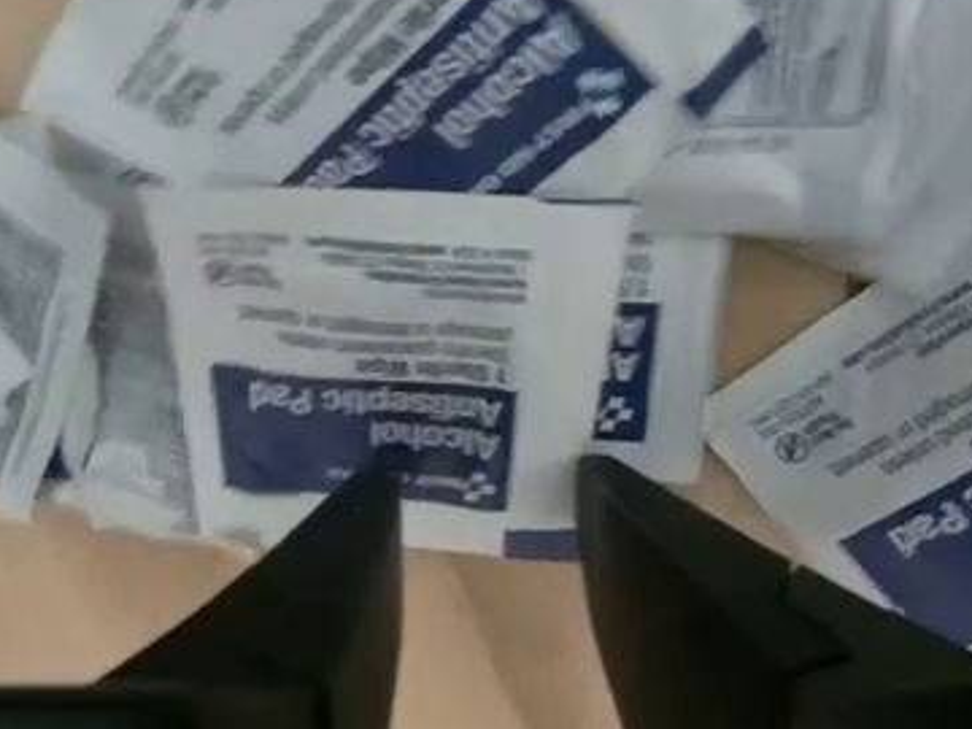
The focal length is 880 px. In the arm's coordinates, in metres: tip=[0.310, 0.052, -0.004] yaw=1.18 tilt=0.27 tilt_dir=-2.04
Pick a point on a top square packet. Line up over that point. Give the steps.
Top square packet: at (457, 508)
Spot straight below the gripper: (507, 503)
Offset right in the image: about -0.005 m
Offset up in the image: about 0.000 m
Image right, in the arm's axes = (cos(yaw), sin(yaw)) = (cos(1.18), sin(1.18)) = (0.381, 0.925)
Image up, in the arm's axes = (-sin(yaw), cos(yaw)) = (-0.925, 0.381)
Move = offset right * image right + offset up * image up = -0.005 * (0.381, 0.925) + 0.000 * (-0.925, 0.381) = (-0.002, -0.005) m
Target = tip + move = (0.310, 0.052) + (-0.002, -0.005) = (0.308, 0.047) m
Length of the move = sqrt((-0.002)^2 + (-0.005)^2) = 0.005 m
Lined up before the move (within 0.02 m)? 0.005 < 0.02, so yes
